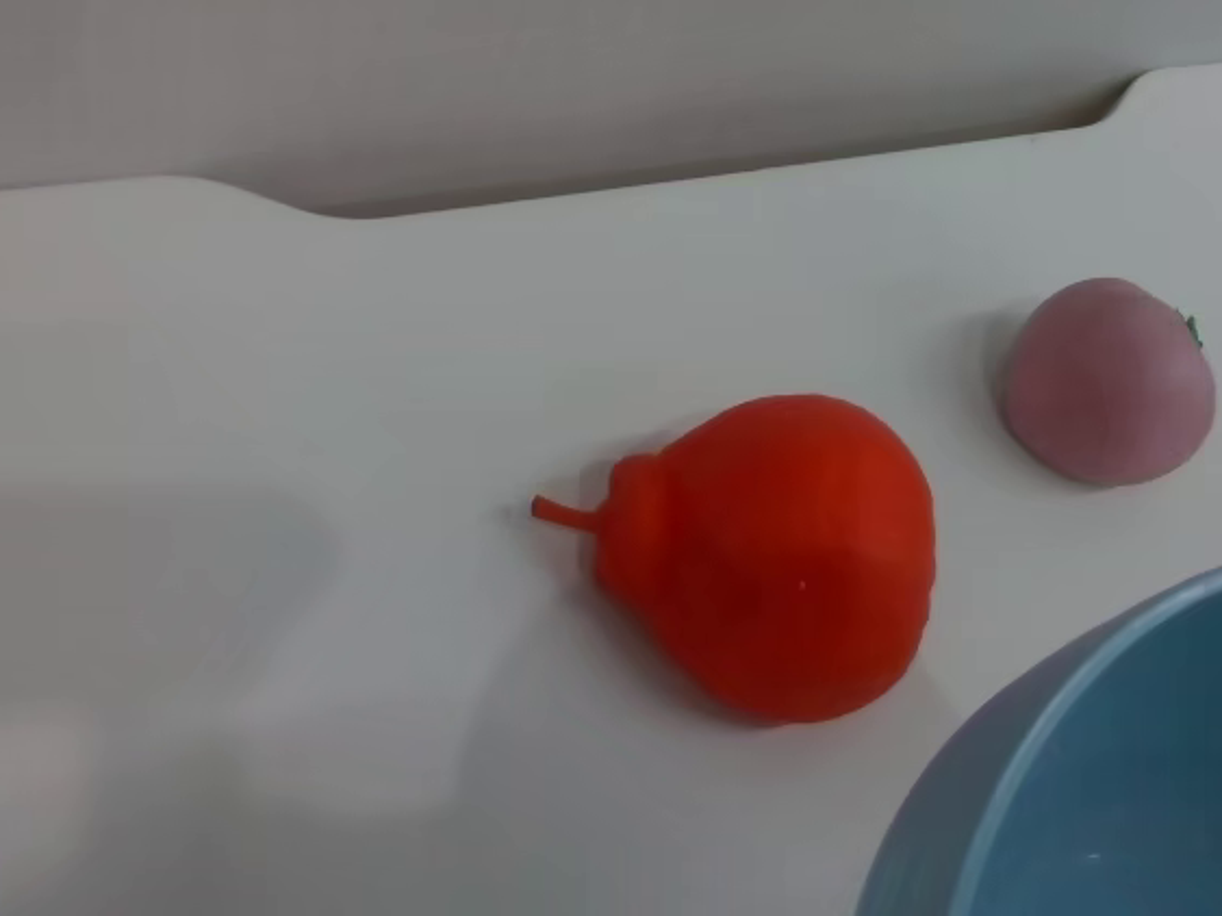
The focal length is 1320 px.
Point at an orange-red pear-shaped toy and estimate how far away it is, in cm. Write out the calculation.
Position in the image: (773, 552)
Opposite edges: (697, 426), (832, 717)
Span in pixels = √((832 − 697)² + (717 − 426)²) = 321 px
Actual span ≈ 8.1 cm
Depth = focal length × actual span ÷ span in pixels = 1320 × 8.1 ÷ 321 = 33.3 cm
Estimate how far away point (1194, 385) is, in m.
0.394
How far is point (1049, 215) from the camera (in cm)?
48.4
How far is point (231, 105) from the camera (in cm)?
36.3
